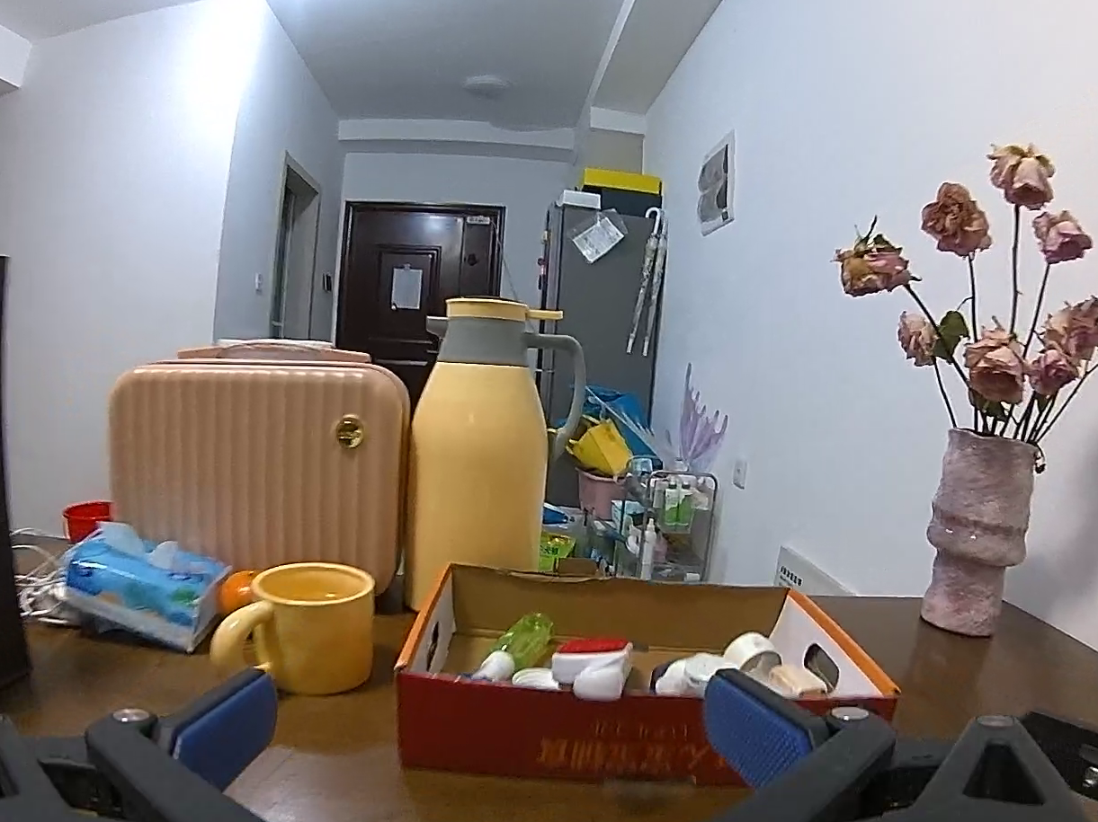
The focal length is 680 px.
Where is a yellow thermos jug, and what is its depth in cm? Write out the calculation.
Location: (481, 467)
Edges: (410, 446), (547, 468)
Span in the image = √((547 - 410)² + (468 - 446)²) = 139 px
True span ≈ 13.5 cm
Depth = focal length × true span / span in the image = 680 × 13.5 / 139 = 66.0 cm
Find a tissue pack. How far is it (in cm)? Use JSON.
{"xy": [145, 583], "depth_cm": 50.6}
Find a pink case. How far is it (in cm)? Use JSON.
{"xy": [255, 457], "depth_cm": 60.4}
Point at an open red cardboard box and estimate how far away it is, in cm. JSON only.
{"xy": [567, 740], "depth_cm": 38.7}
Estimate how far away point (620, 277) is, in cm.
304.6
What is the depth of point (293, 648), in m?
0.471
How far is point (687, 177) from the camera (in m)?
2.607
